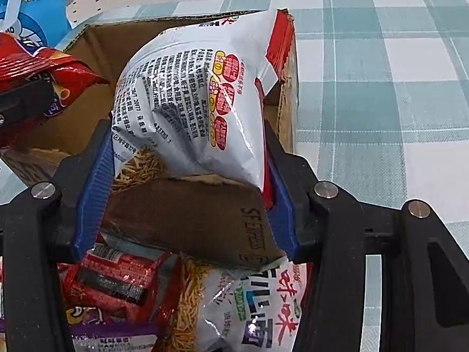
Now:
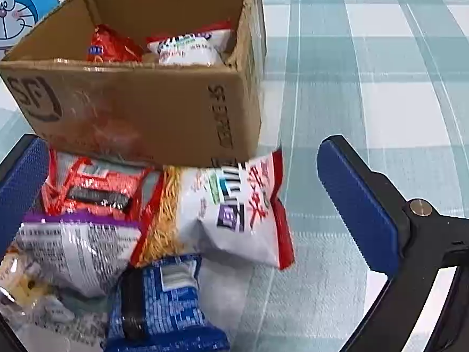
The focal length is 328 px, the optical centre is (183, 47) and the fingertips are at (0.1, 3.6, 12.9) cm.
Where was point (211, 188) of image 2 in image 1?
[236, 302]
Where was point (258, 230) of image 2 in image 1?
[286, 344]
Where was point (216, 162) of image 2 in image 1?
[245, 258]
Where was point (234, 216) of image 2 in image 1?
[261, 333]
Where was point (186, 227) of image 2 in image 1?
[208, 342]
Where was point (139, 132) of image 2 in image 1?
[157, 228]
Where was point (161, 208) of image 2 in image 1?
[180, 315]
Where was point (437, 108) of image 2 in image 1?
out of view
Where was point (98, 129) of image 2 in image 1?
[110, 217]
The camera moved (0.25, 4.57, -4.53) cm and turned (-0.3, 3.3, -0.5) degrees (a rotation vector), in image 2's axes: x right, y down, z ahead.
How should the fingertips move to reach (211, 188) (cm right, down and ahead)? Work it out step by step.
In image 1: (236, 302)
Lens distortion: too large to triangulate
Depth ≈ 17.1 cm
Right of the camera ≈ 1.5 cm
Down from the camera ≈ 7.9 cm
Offset = (right, down, depth) - fingertips = (1.5, 7.9, 17.1) - (0.1, 3.6, 12.9) = (1.4, 4.3, 4.2) cm
Between the fingers? no
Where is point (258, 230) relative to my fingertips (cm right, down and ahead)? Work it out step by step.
In image 1: (286, 344)
Lens distortion: too large to triangulate
Depth ≈ 15.0 cm
Right of the camera ≈ 3.9 cm
Down from the camera ≈ 9.6 cm
Offset = (right, down, depth) - fingertips = (3.9, 9.6, 15.0) - (0.1, 3.6, 12.9) = (3.8, 6.0, 2.1) cm
Between the fingers? no
